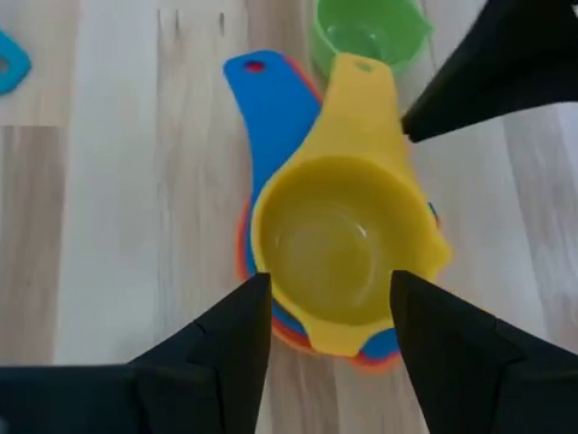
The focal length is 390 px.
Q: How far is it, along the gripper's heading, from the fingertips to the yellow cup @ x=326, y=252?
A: 2.4 in
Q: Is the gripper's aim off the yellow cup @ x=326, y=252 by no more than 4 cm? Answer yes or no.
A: Yes
